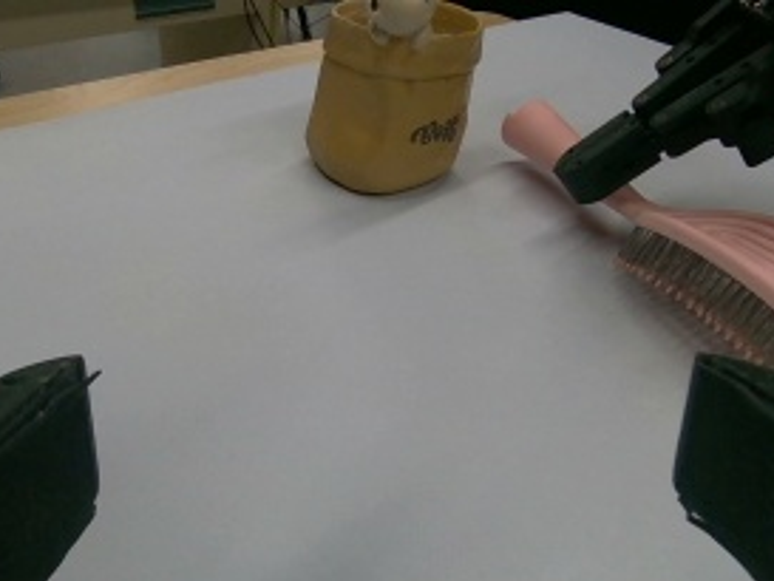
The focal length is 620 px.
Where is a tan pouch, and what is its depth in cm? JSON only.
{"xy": [392, 86], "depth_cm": 28.3}
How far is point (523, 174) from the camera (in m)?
0.354
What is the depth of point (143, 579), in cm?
16.0
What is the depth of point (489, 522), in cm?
18.1
